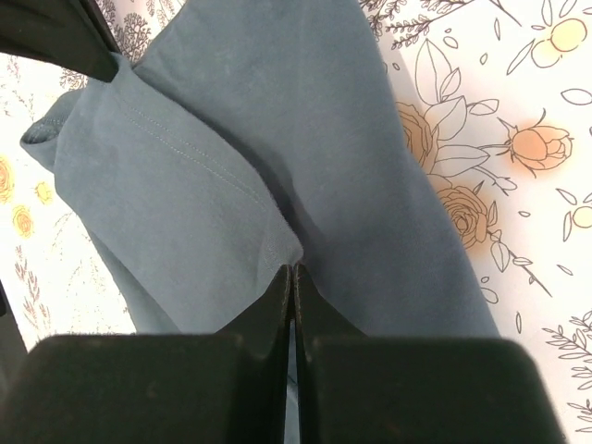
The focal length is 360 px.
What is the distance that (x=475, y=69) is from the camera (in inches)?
5.43

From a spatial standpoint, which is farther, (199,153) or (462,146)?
(199,153)

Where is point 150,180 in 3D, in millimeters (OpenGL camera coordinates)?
(-78, 24, -192)

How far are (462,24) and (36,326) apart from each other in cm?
35.4

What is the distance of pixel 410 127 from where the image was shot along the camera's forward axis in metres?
0.151

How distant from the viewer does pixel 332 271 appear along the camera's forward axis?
0.157m

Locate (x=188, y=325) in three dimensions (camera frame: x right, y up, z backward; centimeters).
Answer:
(-5.8, -5.3, -19.3)

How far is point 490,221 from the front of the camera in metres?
0.143

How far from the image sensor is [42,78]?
9.79 inches

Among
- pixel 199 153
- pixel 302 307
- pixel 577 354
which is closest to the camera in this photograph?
pixel 302 307

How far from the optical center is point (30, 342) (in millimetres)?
301

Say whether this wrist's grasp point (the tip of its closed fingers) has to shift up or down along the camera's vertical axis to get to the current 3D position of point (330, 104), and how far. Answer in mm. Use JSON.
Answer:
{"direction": "up", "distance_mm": 68}

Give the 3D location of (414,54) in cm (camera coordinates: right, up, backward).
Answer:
(4.8, 7.0, -14.6)

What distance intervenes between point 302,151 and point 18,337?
0.312 metres

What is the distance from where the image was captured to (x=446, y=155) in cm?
14.6

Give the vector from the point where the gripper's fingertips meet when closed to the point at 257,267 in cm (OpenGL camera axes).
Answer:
(-1.7, -0.1, -2.6)

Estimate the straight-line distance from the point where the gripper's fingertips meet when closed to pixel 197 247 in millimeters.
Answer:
62

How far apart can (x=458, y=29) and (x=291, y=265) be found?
0.374ft

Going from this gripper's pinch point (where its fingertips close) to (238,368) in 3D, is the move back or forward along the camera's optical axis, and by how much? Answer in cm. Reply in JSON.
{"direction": "back", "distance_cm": 11.3}

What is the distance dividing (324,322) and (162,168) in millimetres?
136

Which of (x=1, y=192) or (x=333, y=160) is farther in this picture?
(x=1, y=192)

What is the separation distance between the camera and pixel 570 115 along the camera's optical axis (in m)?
0.127

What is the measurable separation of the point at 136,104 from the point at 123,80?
0.051 ft

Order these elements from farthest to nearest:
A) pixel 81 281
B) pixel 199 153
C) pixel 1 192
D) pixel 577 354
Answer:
1. pixel 1 192
2. pixel 81 281
3. pixel 199 153
4. pixel 577 354

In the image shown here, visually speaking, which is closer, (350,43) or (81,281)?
(350,43)

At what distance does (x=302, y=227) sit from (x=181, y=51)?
0.106m

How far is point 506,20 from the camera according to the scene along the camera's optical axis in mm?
132
